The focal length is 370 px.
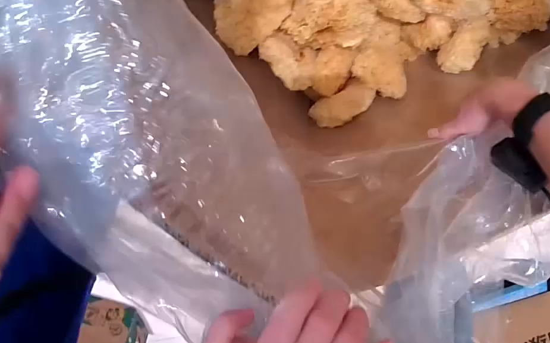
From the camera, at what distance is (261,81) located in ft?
2.314

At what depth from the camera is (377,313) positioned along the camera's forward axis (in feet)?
1.113

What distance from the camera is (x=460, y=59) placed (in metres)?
0.531

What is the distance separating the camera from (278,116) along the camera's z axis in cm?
70.7

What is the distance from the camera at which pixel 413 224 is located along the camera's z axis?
365 mm

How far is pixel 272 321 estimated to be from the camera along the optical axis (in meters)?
0.178

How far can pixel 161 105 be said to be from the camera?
0.139 metres
